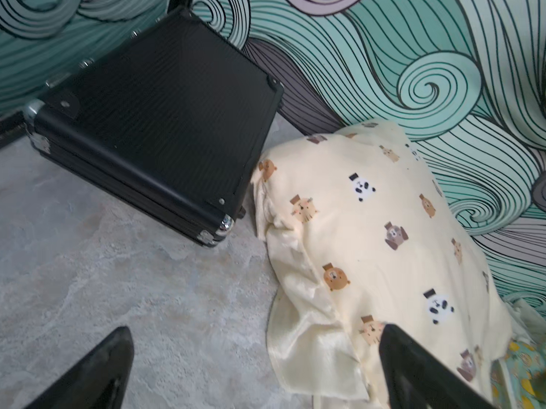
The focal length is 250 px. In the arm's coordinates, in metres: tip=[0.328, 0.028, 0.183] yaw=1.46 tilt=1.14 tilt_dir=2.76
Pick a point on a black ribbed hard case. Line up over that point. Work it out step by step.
Black ribbed hard case: pixel (156, 123)
Spot straight below the gripper: (161, 353)
Error right in the image ≈ -0.057 m
Error up in the image ≈ 0.189 m
Image right, in the arm's axes = (cos(yaw), sin(yaw)) = (cos(1.46), sin(1.46)) = (0.111, 0.994)
Image up, in the arm's axes = (-sin(yaw), cos(yaw)) = (-0.994, 0.111)
Move = error right × image right + error up × image up = -0.057 × (0.111, 0.994) + 0.189 × (-0.994, 0.111) = (-0.194, -0.036) m
Goal = tip + move = (0.328, 0.028) + (-0.194, -0.036) = (0.134, -0.008) m
Length of the move = √((-0.194)² + (-0.036)²) = 0.197 m
Lined up before the move (within 0.02 m)? 0.197 ≥ 0.02, so no
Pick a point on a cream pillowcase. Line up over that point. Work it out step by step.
Cream pillowcase: pixel (377, 259)
Spot straight below the gripper: (161, 353)
Error right in the image ≈ 0.195 m
Error up in the image ≈ 0.082 m
Image right, in the arm's axes = (cos(yaw), sin(yaw)) = (cos(1.46), sin(1.46)) = (0.111, 0.994)
Image up, in the arm's axes = (-sin(yaw), cos(yaw)) = (-0.994, 0.111)
Move = error right × image right + error up × image up = 0.195 × (0.111, 0.994) + 0.082 × (-0.994, 0.111) = (-0.060, 0.203) m
Goal = tip + move = (0.328, 0.028) + (-0.060, 0.203) = (0.268, 0.231) m
Length of the move = √((-0.060)² + 0.203²) = 0.212 m
Lined up before the move (within 0.02 m)? 0.212 ≥ 0.02, so no
